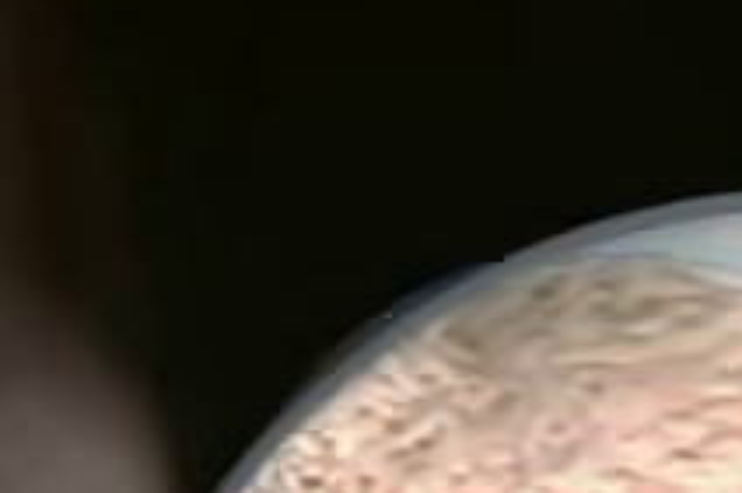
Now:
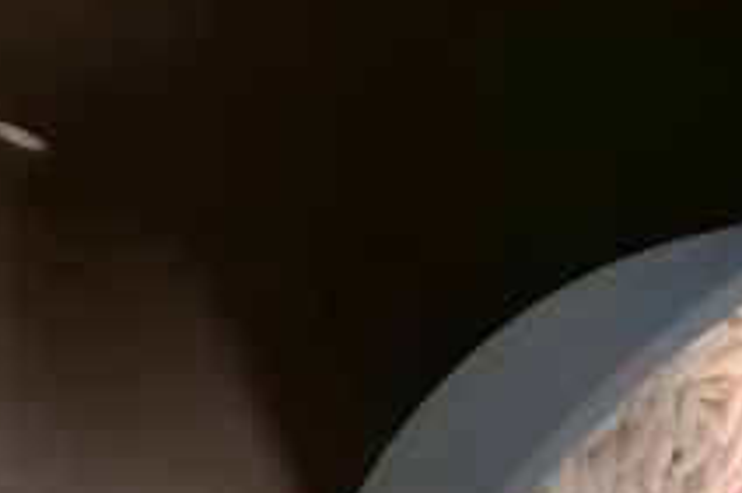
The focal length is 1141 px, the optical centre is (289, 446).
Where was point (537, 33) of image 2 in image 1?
out of view
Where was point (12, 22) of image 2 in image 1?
out of view
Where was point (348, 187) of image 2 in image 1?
out of view
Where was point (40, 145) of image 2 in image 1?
out of view
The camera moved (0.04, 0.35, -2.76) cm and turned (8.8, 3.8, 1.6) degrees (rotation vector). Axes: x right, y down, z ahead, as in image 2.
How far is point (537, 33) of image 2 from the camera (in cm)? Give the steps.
In image 1: out of view, so can't triangulate
Estimated depth ≈ 16.3 cm
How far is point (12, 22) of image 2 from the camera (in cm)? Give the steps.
In image 1: out of view, so can't triangulate
Estimated depth ≈ 15.2 cm
